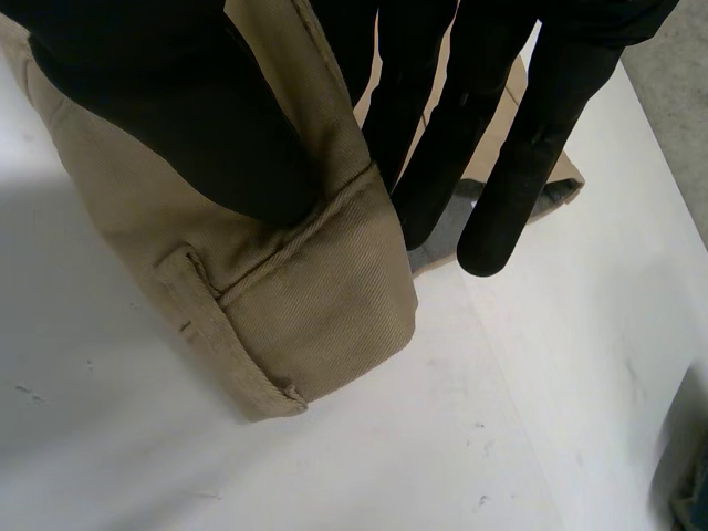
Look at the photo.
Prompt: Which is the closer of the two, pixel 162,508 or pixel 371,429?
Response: pixel 162,508

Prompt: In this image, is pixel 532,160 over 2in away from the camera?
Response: yes

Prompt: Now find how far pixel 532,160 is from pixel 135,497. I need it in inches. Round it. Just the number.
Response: 6

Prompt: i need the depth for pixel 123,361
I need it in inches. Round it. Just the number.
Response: 5

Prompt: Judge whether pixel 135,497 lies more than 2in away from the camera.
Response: yes

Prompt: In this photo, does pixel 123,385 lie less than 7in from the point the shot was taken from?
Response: yes

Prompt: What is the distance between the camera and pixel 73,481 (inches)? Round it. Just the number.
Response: 5

